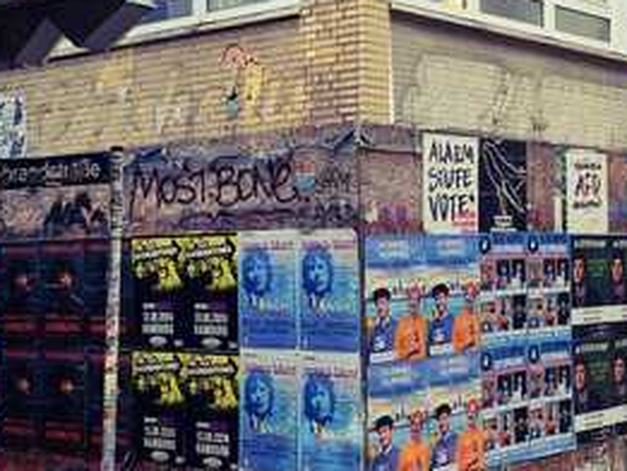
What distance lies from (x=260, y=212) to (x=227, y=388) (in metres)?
1.35

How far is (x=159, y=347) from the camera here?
32.6 feet

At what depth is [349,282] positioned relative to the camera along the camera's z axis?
27.9ft

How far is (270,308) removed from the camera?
909cm

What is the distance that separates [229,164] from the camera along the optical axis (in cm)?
946

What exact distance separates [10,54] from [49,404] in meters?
3.34

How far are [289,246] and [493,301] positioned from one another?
166cm

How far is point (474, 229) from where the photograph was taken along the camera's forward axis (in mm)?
9229

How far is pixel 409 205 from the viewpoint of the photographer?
28.8 feet

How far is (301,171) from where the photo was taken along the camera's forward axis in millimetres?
8887

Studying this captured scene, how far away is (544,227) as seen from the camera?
9.83 m

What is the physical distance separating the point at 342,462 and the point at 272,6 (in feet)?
11.9

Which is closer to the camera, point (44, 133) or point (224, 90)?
point (224, 90)

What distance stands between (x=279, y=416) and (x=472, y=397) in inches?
56.1

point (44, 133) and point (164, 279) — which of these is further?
point (44, 133)

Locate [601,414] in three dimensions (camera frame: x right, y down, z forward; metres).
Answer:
(2.45, 1.54, 10.19)

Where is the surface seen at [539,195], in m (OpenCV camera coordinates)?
(1.84, -0.32, 9.79)

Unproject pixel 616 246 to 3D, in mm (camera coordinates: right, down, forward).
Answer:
(2649, 103, 10437)

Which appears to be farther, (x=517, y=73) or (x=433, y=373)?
(x=517, y=73)

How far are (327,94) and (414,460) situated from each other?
110 inches

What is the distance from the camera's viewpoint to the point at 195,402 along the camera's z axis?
31.6 feet
